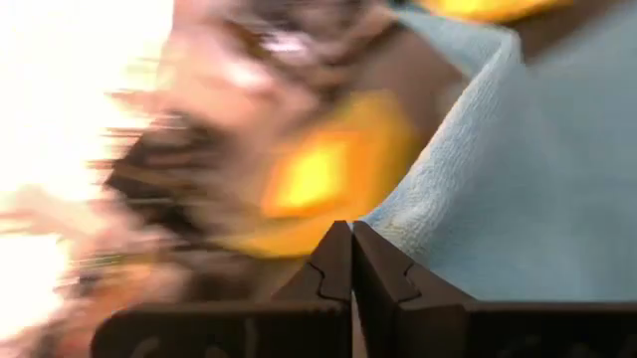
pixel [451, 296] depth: 6 centimetres
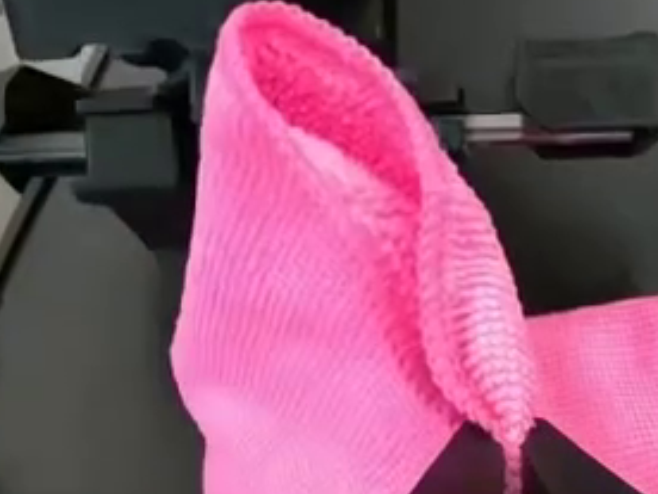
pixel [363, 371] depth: 12 centimetres
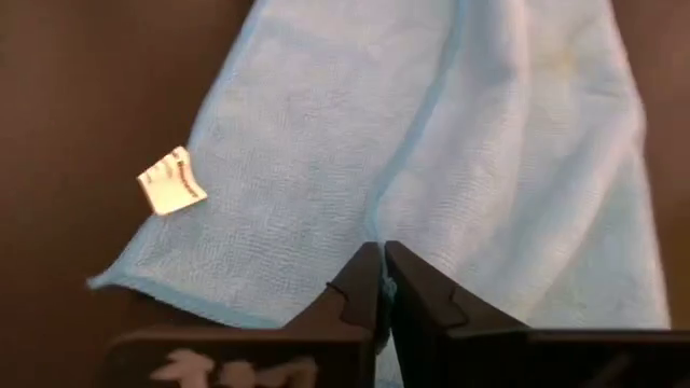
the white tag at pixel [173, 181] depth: 14 centimetres
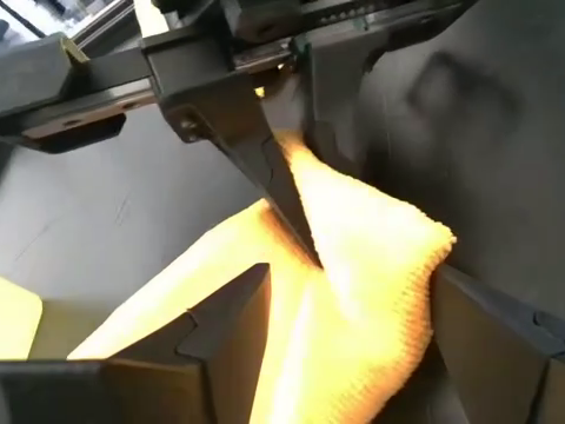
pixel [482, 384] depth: 7 centimetres
